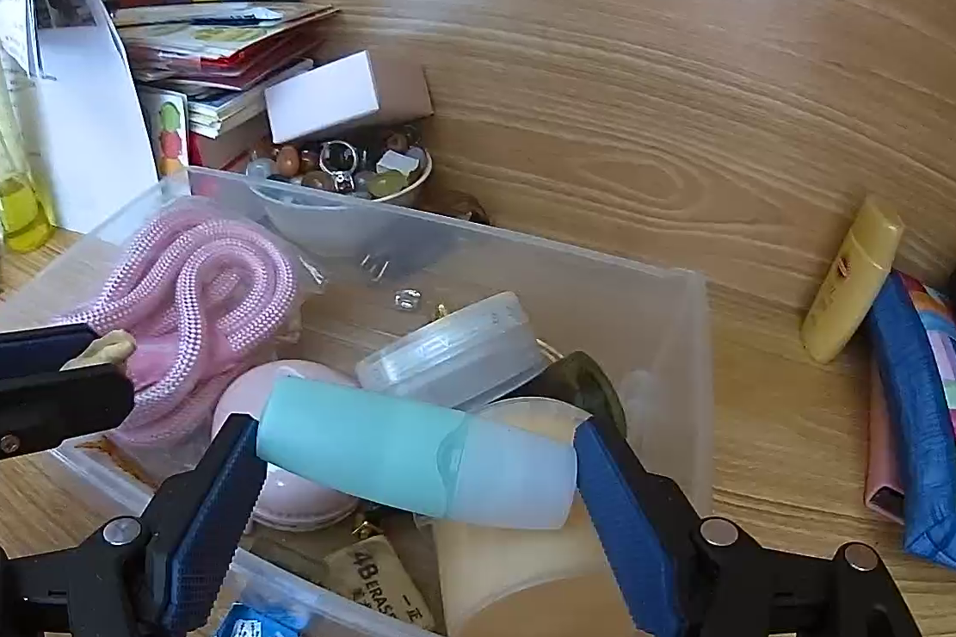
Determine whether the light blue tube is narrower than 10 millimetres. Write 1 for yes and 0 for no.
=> 0
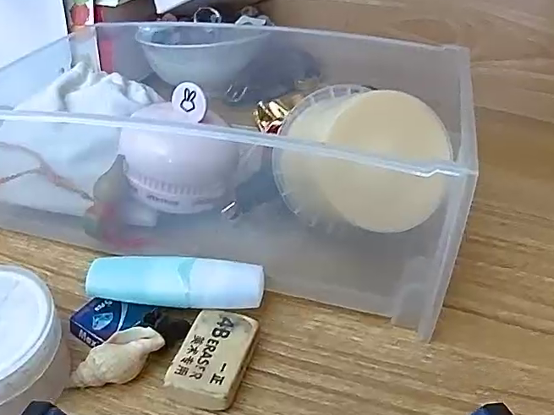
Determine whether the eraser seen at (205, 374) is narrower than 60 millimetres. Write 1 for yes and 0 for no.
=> 1
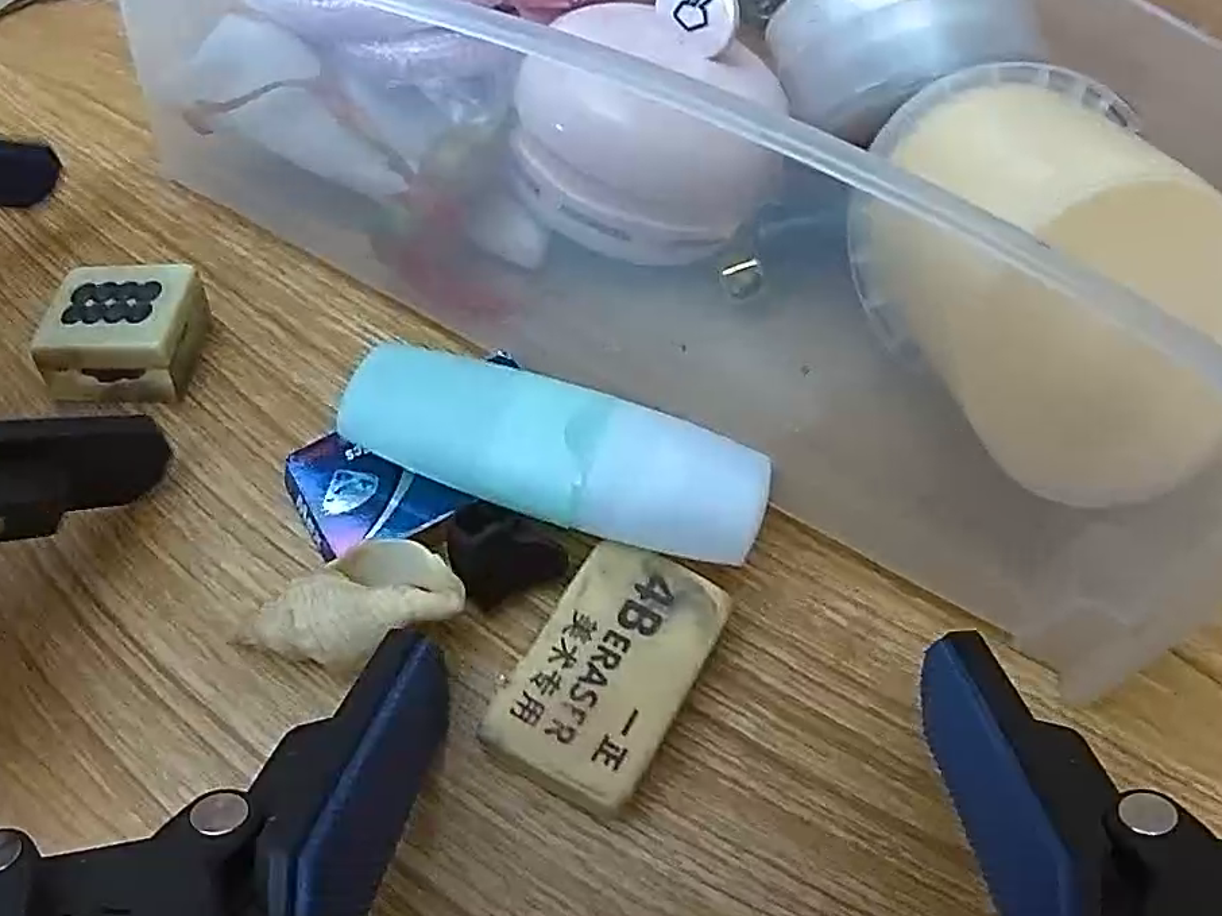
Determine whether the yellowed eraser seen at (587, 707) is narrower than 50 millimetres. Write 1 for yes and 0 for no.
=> 1
